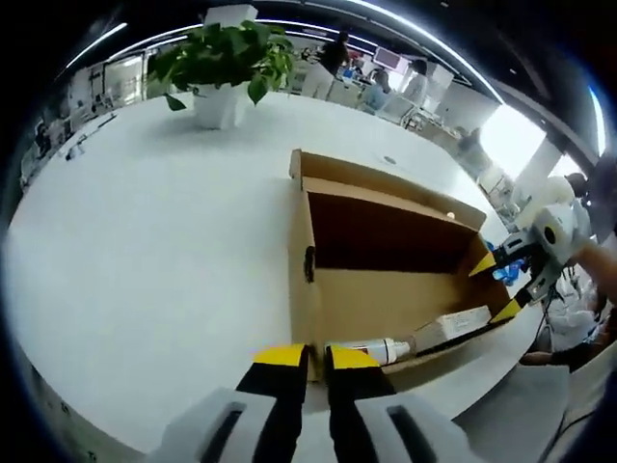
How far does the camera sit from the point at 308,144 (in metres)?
0.43

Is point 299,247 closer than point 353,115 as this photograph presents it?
Yes

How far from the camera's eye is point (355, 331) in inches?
7.59

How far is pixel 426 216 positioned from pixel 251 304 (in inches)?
8.45

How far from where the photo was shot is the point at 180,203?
0.24m

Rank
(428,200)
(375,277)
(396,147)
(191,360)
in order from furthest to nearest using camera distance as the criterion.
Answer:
(396,147) > (428,200) > (375,277) > (191,360)

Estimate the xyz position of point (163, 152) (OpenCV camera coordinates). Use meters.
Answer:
(-0.327, -0.207, 0.298)

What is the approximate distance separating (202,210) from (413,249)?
29.5 centimetres

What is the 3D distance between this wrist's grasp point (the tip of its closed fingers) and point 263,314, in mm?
88

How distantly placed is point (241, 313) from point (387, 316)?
163mm

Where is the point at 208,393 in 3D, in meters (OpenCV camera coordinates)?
(-0.099, 0.129, 0.131)

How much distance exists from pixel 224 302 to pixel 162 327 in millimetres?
76

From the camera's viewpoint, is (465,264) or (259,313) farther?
(465,264)

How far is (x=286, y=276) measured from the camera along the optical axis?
0.23 m

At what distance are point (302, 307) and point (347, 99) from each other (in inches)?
120.45

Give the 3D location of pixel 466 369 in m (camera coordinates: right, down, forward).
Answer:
(0.221, 0.178, 0.204)

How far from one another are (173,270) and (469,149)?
3.27 meters

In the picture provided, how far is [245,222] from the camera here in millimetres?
253

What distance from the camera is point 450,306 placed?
0.26 m

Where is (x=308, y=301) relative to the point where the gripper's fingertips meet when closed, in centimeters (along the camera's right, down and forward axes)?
(-0.4, -1.8, 0.3)

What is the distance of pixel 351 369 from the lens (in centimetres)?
8.0

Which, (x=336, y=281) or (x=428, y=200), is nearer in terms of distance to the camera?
(x=336, y=281)

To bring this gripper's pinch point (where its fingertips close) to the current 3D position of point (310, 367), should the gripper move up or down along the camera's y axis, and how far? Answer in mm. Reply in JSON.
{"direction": "down", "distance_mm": 19}

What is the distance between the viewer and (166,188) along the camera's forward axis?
0.25 metres

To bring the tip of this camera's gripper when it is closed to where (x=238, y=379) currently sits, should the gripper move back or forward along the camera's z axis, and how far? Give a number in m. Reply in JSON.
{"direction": "forward", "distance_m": 0.024}

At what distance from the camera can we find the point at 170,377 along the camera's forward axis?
0.12 metres

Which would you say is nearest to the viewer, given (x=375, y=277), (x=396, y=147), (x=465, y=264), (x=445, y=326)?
(x=445, y=326)
